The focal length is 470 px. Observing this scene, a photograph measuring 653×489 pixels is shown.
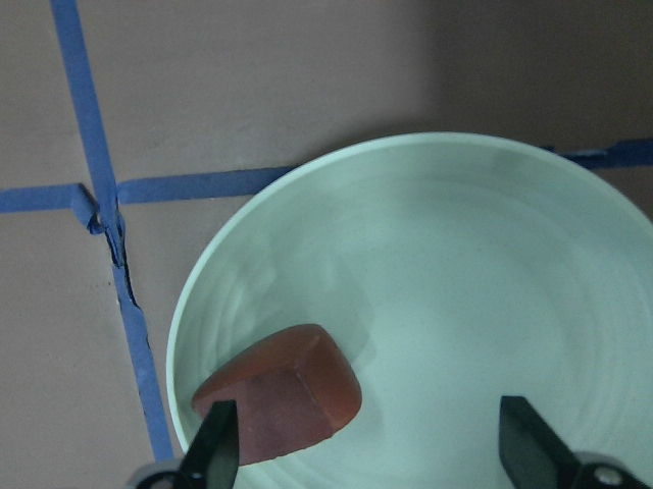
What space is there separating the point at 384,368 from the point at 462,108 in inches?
4.29

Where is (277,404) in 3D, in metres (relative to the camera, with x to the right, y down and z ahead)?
(-0.018, 0.055, 0.163)

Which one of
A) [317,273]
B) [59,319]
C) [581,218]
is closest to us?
[581,218]

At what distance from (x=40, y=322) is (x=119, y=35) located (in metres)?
0.13

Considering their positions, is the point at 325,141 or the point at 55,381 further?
the point at 55,381

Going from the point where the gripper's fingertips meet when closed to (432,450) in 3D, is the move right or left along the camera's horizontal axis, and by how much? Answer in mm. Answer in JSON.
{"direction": "right", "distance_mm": 33}

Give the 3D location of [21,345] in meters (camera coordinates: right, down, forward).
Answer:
(-0.140, 0.045, 0.215)

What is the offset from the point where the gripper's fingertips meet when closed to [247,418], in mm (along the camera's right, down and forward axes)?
(-41, 3, 6)

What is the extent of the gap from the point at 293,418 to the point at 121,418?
10.6 centimetres

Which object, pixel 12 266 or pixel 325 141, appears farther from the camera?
pixel 12 266

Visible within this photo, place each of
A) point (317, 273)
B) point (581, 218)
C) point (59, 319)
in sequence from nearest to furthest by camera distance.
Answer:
point (581, 218) < point (317, 273) < point (59, 319)

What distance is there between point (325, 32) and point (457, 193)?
0.08 meters

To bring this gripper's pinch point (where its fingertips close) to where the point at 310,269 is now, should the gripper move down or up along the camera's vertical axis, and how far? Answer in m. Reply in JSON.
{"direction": "up", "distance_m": 0.048}

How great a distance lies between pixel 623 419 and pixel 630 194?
0.09 meters

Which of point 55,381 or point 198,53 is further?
point 55,381

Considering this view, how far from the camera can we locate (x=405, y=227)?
7.23 inches

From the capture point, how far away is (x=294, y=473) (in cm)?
21.4

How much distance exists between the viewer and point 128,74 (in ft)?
0.59

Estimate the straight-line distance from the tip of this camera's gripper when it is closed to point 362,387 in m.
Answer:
0.04

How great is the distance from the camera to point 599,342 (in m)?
0.19

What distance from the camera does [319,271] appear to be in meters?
0.19

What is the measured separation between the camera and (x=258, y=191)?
18.8cm

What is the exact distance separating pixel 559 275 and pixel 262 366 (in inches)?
4.64

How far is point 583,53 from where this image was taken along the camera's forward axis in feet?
0.55

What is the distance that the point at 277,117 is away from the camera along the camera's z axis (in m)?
0.18

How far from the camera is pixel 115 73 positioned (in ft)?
0.59

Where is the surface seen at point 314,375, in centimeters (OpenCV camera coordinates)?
(-0.5, 4.4, 16.1)
